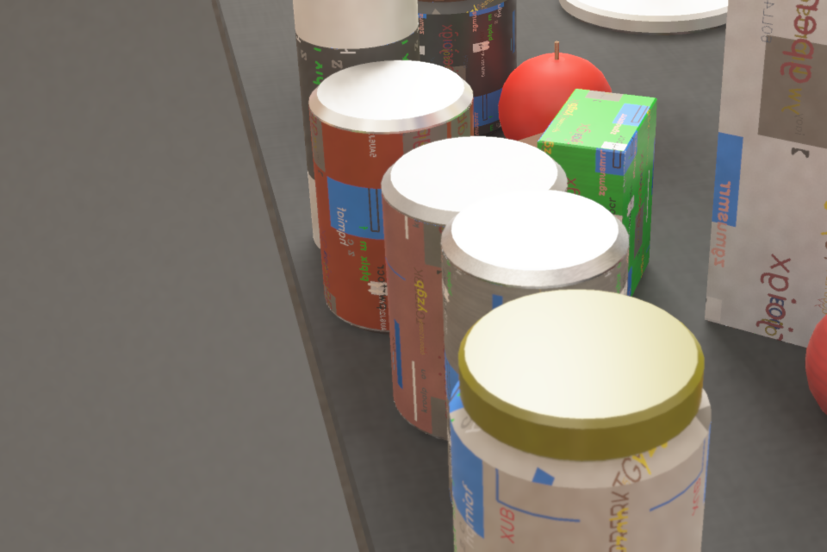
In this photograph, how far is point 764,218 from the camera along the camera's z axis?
2.079 feet

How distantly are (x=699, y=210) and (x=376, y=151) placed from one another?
0.730 feet

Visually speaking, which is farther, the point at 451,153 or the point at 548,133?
the point at 548,133

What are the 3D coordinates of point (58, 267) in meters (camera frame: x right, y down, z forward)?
(-0.603, -0.014, 2.454)

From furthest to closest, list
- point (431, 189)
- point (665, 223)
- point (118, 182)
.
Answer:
point (118, 182) → point (665, 223) → point (431, 189)

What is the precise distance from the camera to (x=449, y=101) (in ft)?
2.080

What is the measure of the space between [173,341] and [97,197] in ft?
1.765

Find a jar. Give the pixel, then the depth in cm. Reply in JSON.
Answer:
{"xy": [579, 428], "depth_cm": 39.1}

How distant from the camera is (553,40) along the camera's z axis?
0.984m

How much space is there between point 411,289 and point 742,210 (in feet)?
0.538

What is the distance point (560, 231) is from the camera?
0.505 metres

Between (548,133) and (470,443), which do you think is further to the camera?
(548,133)

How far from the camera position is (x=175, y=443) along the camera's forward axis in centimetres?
201.5

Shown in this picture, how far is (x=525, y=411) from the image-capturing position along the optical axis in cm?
39.7

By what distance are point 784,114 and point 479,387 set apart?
260 mm

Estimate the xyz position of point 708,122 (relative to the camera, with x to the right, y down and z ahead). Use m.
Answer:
(0.176, -0.091, 0.862)

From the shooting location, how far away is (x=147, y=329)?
2275 mm

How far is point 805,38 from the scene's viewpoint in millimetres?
586
